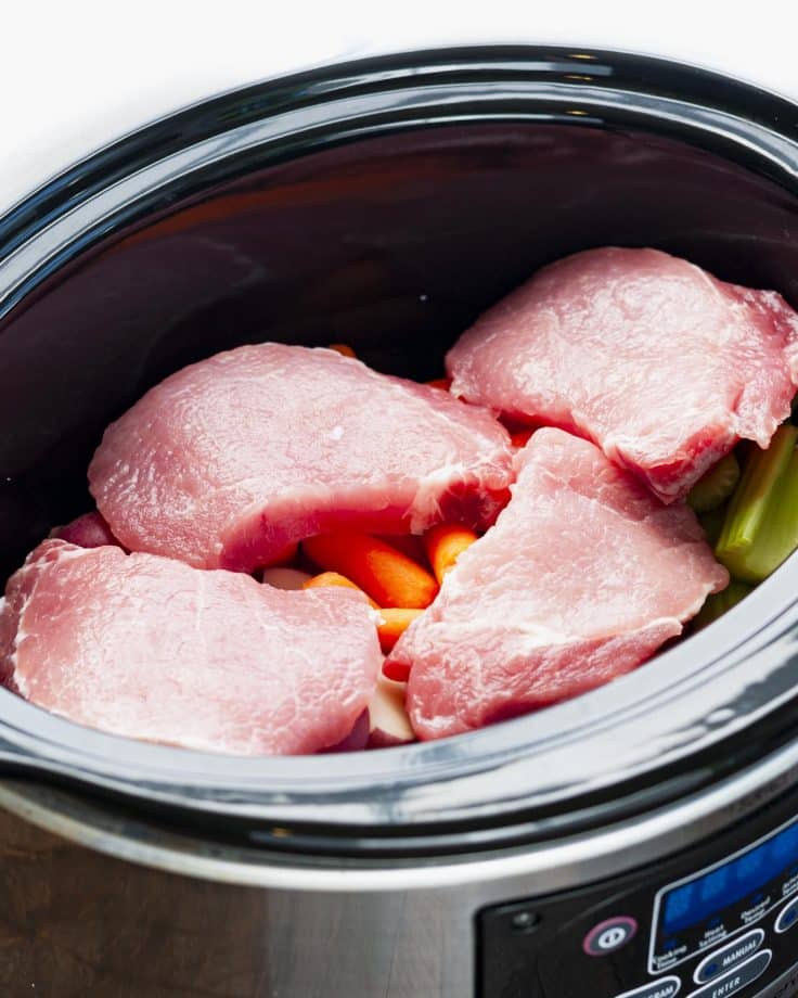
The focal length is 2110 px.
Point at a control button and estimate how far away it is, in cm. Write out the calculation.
Pixel: (729, 956)
Edge pixels: (694, 979), (763, 932)
Size in pixels = √((763 − 694)² + (979 − 932)²) = 83 px
Actual size ≈ 2.0 cm
Distance = focal length × actual size / size in pixels = 2110 × 2.0 / 83 = 50.8 cm
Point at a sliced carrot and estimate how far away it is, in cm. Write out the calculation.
Pixel: (373, 567)
Edge pixels: (308, 538), (434, 596)
Size in pixels = √((434 − 308)² + (596 − 538)²) = 139 px
Actual size ≈ 3.9 cm
Distance = focal length × actual size / size in pixels = 2110 × 3.9 / 139 = 59.2 cm
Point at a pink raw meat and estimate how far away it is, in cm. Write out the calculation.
Pixel: (291, 457)
Edge pixels: (89, 470), (509, 444)
Size in pixels = √((509 − 89)² + (470 − 444)²) = 421 px
Actual size ≈ 11.9 cm
Distance = focal length × actual size / size in pixels = 2110 × 11.9 / 421 = 59.6 cm
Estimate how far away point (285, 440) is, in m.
0.599
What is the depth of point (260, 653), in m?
0.538
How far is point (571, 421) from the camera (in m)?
0.607
